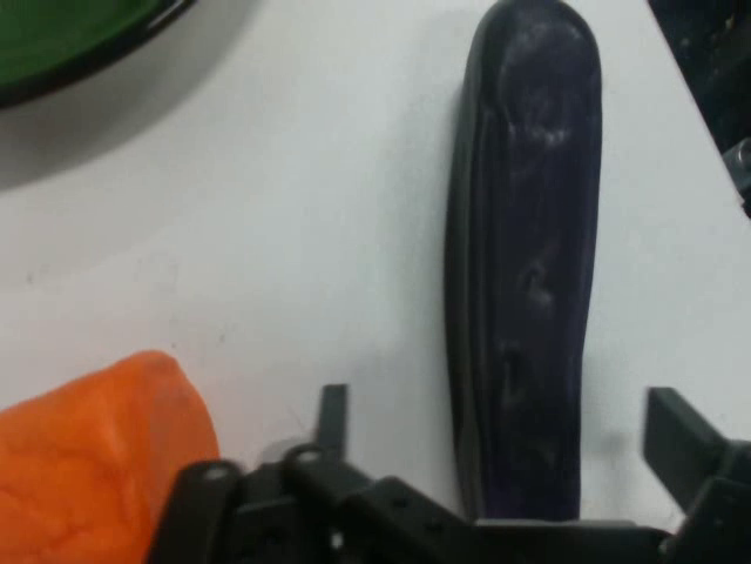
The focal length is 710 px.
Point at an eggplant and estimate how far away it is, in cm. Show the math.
Location: (523, 257)
Endpoints: (445, 255), (593, 264)
Size in pixels = sqrt((593 - 445)^2 + (264 - 255)^2) = 148 px
Real size ≈ 4.3 cm
Depth = focal length * real size / size in pixels = 710 * 4.3 / 148 = 20.6 cm
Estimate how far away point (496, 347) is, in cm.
19.1
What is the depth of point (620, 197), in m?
0.227
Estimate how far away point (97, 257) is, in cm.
22.3
